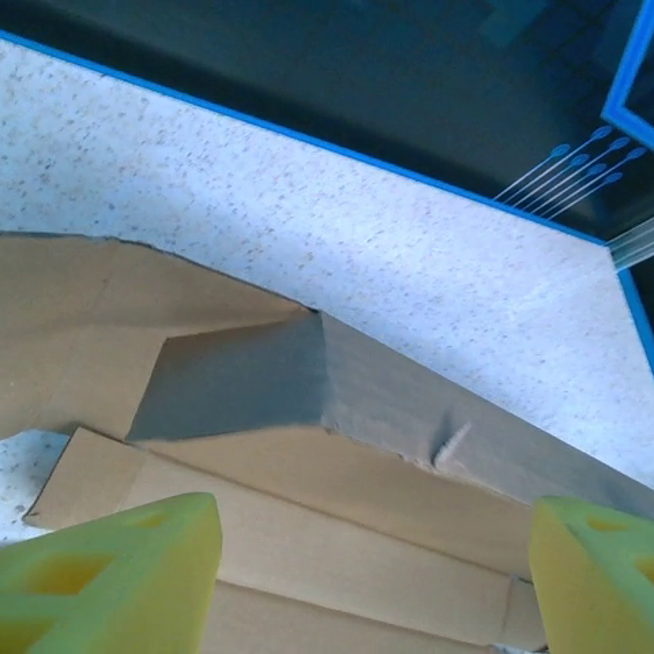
<question>teleop check: sideways distance from claw to the paper box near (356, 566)?</question>
<answer>1.0 centimetres to the left.</answer>
<question>Which direction, up or down in its own view, must the hand go to point right at the paper box?
(A) down (B) up</question>
<answer>A</answer>
<question>What distance along the pointing axis separates the jaws from the paper box?
(A) 15.6 centimetres (B) 24.6 centimetres</question>
<answer>A</answer>
